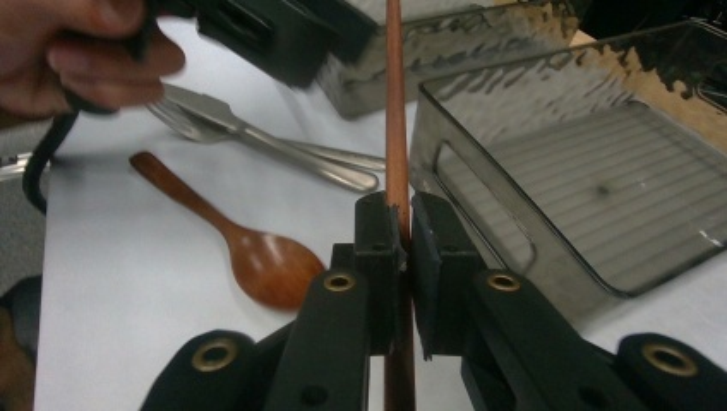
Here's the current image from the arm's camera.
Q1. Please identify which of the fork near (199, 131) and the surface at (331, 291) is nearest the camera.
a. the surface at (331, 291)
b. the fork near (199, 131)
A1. a. the surface at (331, 291)

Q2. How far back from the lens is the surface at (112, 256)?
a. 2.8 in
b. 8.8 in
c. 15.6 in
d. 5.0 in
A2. b. 8.8 in

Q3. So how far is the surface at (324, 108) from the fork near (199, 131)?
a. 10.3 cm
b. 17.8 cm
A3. a. 10.3 cm

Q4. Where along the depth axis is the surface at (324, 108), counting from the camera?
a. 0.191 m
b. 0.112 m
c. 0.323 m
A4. c. 0.323 m

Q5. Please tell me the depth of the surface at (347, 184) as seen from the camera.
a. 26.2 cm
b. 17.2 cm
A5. a. 26.2 cm

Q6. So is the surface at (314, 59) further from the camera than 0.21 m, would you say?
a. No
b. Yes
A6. a. No

